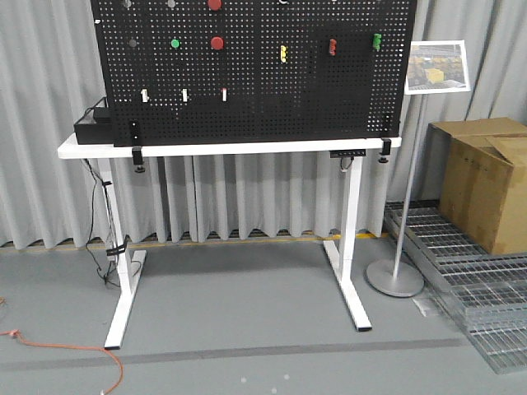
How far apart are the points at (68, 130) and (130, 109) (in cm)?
93.8
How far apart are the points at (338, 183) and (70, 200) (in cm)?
149.1
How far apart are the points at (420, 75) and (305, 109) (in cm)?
54.7
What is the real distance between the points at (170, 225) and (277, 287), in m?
0.73
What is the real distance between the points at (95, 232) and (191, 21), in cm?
152.9
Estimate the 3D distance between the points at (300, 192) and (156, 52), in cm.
121.5
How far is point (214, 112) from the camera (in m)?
1.35
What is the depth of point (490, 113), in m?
2.27
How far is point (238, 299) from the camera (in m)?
1.97
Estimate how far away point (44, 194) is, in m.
2.15
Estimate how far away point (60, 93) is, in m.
2.02
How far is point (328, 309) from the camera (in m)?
1.89
